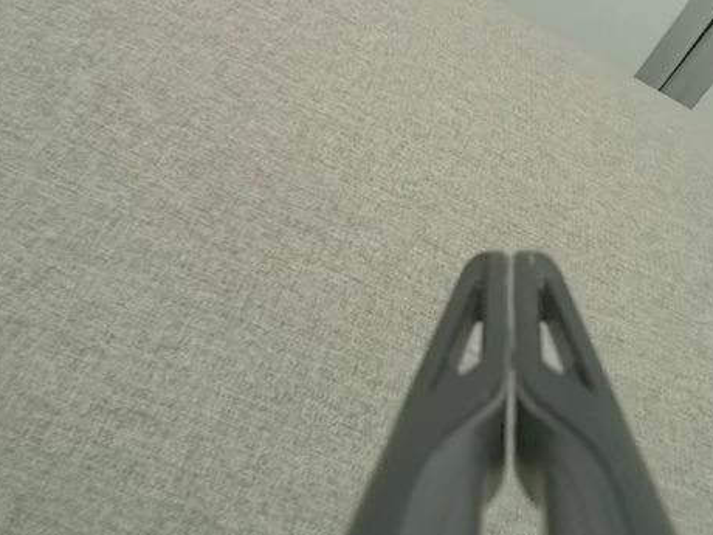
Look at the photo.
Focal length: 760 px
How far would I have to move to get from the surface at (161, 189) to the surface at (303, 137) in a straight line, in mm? It comes to 57 mm.
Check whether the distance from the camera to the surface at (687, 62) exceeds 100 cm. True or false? false
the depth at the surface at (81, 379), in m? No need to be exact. I'd say 0.19 m.
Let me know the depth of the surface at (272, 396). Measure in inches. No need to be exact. Roughly 8 in.
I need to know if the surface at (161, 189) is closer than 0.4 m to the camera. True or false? true
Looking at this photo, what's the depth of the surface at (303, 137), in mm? Looks like 266 mm.
